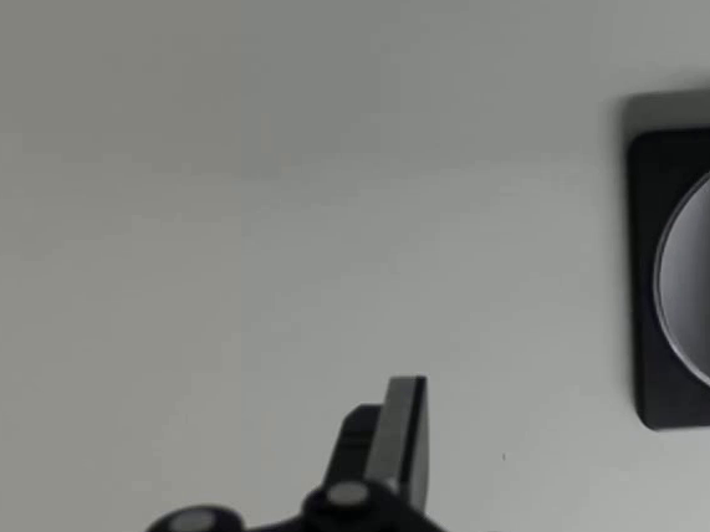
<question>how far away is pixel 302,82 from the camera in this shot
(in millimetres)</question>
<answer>242mm</answer>
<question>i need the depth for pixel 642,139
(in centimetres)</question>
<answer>22.6cm</answer>
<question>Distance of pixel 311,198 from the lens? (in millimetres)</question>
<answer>246mm</answer>
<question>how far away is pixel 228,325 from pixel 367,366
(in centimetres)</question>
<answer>4.2cm</answer>
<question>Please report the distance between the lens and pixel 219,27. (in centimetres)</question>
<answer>24.4cm</answer>
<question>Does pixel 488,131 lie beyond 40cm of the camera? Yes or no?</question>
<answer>no</answer>
